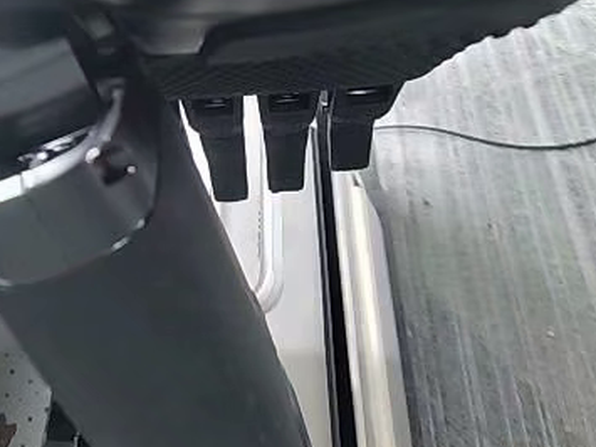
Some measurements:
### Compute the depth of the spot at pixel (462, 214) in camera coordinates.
Around 75.5cm

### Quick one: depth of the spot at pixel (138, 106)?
Around 5.8cm

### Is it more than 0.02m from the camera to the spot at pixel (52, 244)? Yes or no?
Yes

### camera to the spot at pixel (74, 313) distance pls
Around 6.1cm

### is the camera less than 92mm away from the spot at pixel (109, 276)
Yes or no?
Yes

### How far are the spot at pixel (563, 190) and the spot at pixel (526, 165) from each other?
Around 6.0cm

